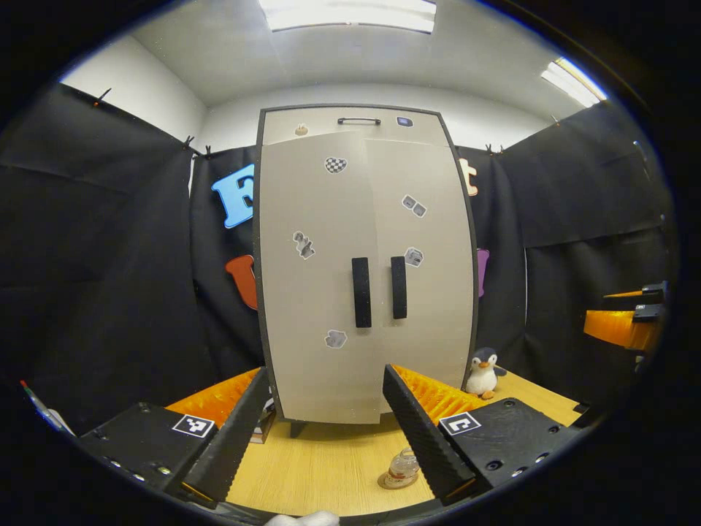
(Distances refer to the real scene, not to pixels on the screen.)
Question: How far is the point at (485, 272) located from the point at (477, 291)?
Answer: Approx. 727mm.

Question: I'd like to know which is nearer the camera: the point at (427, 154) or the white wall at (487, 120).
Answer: The point at (427, 154).

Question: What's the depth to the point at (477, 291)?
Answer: Approx. 491mm.

